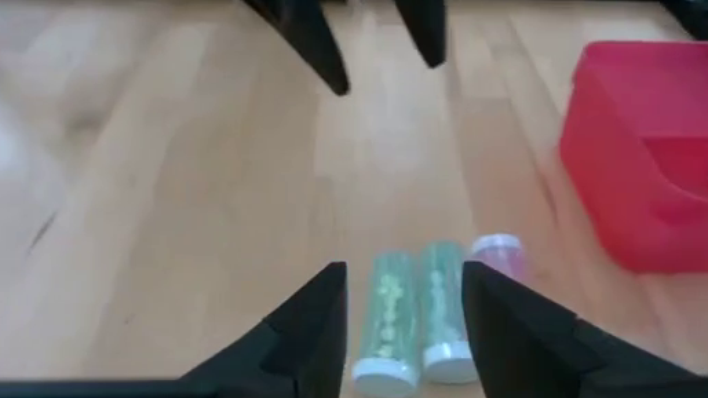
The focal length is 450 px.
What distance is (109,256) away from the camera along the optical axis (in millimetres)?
238

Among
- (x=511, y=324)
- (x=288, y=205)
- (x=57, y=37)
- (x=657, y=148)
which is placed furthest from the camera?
(x=57, y=37)

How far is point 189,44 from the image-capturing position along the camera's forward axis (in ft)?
1.244

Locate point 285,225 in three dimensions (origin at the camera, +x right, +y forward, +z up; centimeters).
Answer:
(-3.8, 25.2, -1.5)

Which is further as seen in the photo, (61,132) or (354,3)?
(354,3)

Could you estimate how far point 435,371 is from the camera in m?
0.186

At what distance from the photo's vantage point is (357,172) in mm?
280

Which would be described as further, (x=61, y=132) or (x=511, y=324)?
(x=61, y=132)

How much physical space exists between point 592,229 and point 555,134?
84 mm

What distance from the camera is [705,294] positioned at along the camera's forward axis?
22.2 cm

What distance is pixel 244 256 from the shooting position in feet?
0.781

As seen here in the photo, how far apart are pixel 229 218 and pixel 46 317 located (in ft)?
0.319

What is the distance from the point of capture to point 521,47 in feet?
1.248

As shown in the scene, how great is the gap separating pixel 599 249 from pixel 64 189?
1.023 ft

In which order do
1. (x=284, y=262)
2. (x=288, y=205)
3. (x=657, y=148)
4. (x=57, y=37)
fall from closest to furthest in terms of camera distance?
(x=284, y=262)
(x=288, y=205)
(x=657, y=148)
(x=57, y=37)

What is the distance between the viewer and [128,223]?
0.830 feet

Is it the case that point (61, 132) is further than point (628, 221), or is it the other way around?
point (61, 132)

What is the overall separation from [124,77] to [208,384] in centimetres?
36.9

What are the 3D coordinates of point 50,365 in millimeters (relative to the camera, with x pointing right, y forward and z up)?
(-134, 200, -74)

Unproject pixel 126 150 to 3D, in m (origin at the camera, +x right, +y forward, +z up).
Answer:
(-0.146, 0.293, 0.031)

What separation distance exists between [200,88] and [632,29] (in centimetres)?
38.5

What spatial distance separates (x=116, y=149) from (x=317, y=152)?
129mm

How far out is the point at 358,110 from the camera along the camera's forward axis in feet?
1.055
